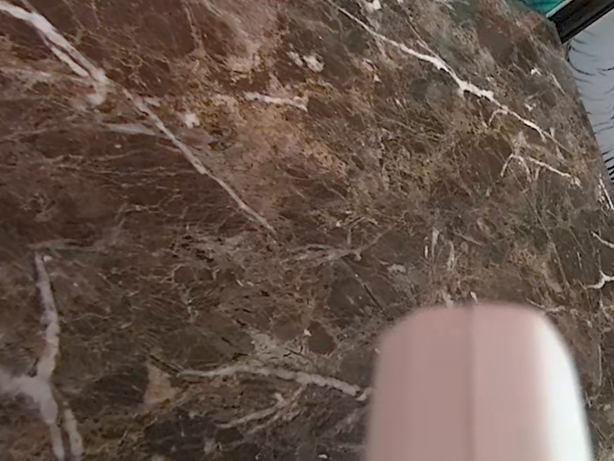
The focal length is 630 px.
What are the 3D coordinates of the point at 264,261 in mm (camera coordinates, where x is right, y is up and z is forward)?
(-17, -15, 330)

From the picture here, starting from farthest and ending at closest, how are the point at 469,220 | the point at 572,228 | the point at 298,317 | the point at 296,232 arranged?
the point at 572,228
the point at 469,220
the point at 296,232
the point at 298,317

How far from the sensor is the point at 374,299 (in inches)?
14.40

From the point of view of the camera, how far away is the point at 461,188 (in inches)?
18.51

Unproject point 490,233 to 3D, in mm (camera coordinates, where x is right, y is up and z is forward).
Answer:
(142, -2, 472)

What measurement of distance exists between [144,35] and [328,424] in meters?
0.194

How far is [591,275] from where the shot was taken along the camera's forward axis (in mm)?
562

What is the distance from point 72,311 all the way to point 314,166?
156 millimetres

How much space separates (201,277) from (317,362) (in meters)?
0.067

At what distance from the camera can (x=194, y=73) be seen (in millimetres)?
351

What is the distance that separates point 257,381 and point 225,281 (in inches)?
1.78

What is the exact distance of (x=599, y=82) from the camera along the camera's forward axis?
2.578 feet

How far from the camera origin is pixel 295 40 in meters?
0.414

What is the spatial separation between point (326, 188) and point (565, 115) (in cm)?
41.3

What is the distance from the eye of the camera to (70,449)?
9.67 inches

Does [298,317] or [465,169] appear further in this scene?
[465,169]

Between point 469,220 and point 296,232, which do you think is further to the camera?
point 469,220

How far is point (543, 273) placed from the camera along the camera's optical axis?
50.2cm

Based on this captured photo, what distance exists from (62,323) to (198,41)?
0.161m

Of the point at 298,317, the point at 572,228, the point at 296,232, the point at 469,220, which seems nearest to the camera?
the point at 298,317

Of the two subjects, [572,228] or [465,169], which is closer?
[465,169]

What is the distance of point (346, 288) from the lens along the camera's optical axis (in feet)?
1.163

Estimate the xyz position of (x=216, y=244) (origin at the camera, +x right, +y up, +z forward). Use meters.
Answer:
(-0.037, -0.007, 0.317)
